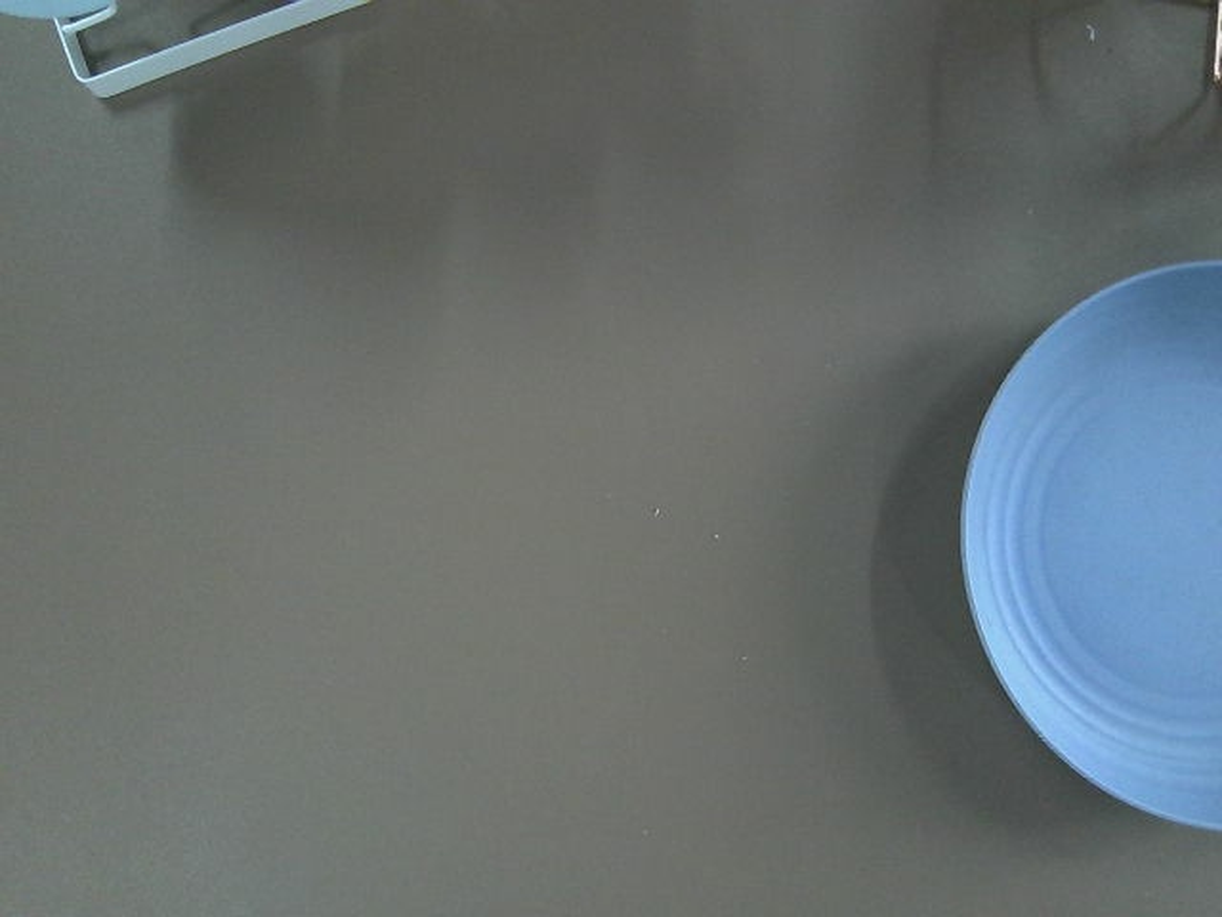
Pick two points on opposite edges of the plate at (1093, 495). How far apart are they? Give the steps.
Real span ~ 19.2 cm
Edge pixels: (1092, 297), (1092, 780)
Span in pixels = 780 - 297 = 483 px
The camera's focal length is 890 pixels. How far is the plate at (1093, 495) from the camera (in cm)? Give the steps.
Distance from the camera = focal length * real span / span in pixels = 890 * 19.2 / 483 = 35.4 cm
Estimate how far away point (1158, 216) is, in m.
0.388
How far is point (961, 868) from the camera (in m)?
0.368
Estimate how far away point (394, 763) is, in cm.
36.2
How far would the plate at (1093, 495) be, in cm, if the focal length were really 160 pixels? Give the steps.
Distance from the camera = focal length * real span / span in pixels = 160 * 19.2 / 483 = 6.4 cm
